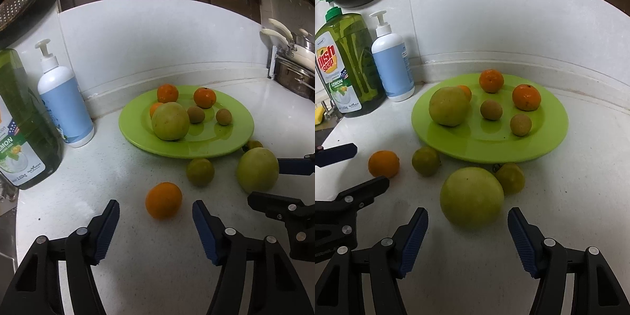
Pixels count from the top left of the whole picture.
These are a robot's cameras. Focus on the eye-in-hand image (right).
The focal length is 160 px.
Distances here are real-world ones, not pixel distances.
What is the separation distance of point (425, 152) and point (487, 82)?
0.527 feet

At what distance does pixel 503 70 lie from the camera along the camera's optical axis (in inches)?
11.26

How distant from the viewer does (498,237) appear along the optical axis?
0.401 ft

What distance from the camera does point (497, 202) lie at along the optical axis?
0.355 ft

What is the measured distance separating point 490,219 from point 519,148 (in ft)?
0.276

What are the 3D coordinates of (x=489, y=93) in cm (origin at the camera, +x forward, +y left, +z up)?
(25.8, -2.9, 10.7)

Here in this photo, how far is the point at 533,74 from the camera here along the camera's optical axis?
280mm

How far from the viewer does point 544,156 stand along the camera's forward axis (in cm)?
17.5

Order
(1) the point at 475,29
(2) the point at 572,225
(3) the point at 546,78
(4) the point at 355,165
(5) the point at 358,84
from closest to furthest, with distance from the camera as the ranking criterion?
(2) the point at 572,225 < (4) the point at 355,165 < (5) the point at 358,84 < (1) the point at 475,29 < (3) the point at 546,78

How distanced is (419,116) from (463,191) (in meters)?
0.141

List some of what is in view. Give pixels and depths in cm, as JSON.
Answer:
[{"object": "large green fruit", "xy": [472, 197], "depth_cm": 10.4}]

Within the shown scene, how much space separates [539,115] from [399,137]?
199 millimetres

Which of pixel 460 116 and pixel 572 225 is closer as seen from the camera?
pixel 572 225

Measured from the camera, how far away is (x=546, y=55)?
25.4 centimetres

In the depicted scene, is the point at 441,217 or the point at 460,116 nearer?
the point at 441,217

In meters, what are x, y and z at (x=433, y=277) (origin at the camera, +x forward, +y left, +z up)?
(0.101, 0.030, -0.094)

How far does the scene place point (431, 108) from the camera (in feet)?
0.605

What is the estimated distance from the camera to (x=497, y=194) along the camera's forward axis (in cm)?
10.9
